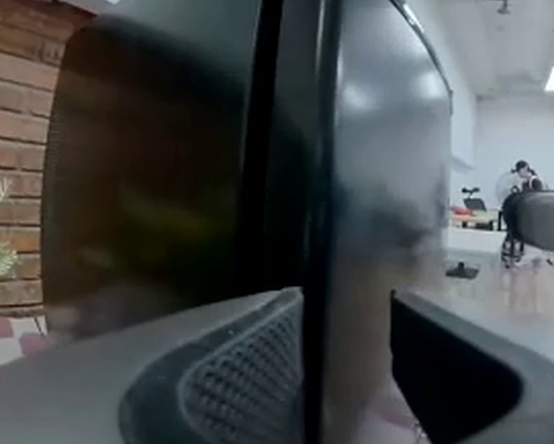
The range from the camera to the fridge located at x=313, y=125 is 11.6 centimetres.
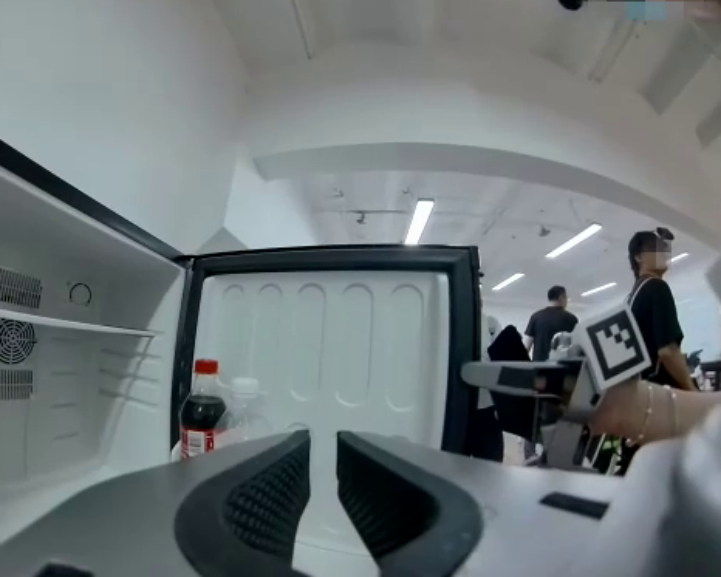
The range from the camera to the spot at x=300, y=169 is 134.0 centimetres.
